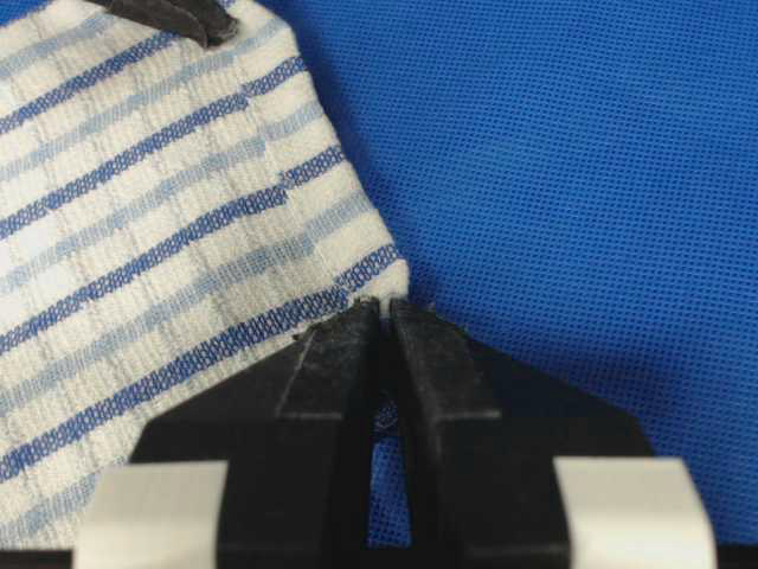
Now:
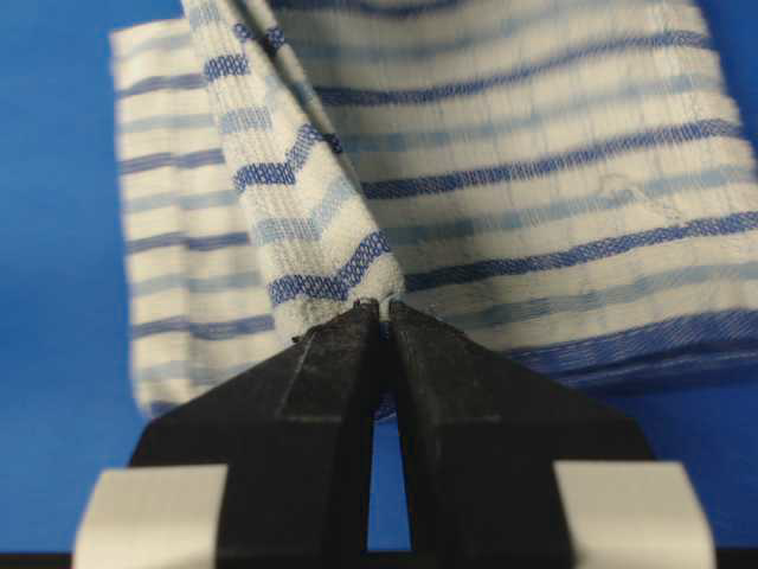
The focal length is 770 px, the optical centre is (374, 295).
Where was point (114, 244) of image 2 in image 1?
out of view
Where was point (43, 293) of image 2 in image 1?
out of view
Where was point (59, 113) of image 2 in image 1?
out of view
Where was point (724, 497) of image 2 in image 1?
out of view
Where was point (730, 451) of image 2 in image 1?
out of view
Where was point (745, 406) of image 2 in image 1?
out of view
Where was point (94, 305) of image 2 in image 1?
out of view
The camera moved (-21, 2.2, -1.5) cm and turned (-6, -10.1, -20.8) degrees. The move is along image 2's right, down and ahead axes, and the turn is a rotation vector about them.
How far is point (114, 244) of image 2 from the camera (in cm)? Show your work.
Same point in image 1: out of view, so can't triangulate
Estimated depth: about 23.6 cm
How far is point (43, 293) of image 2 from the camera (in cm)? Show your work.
Same point in image 1: out of view, so can't triangulate
Estimated depth: about 23.8 cm
